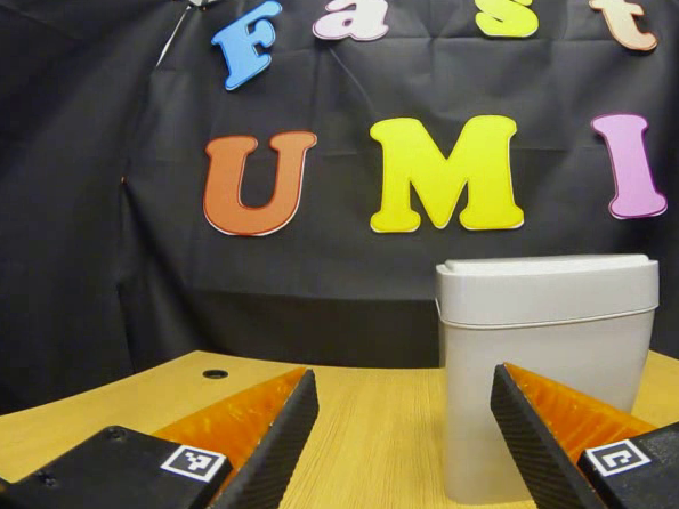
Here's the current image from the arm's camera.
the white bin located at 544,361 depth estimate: 24.0 cm
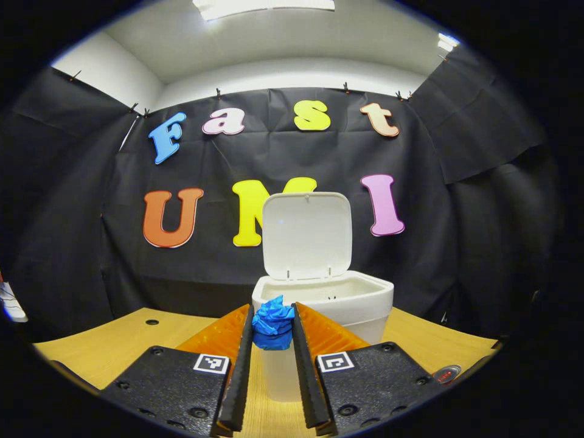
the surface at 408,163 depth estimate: 78.8 cm
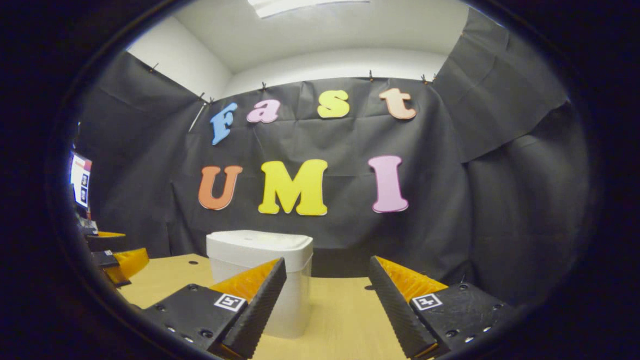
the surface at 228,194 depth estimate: 88.3 cm
